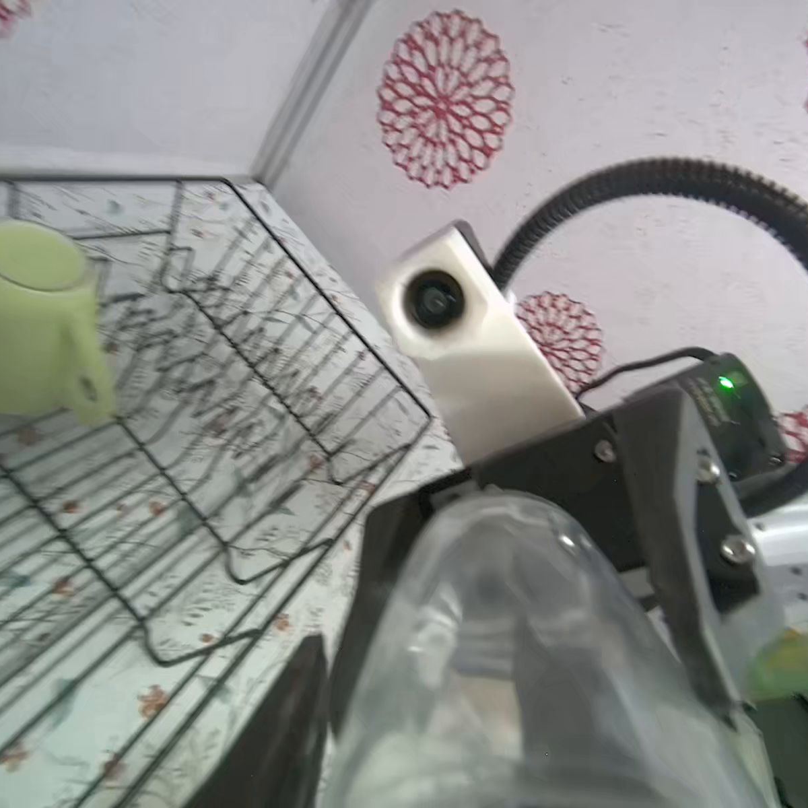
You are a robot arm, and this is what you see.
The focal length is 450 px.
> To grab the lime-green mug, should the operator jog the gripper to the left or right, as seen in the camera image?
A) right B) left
B
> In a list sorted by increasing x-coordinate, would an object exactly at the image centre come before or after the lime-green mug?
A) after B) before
A
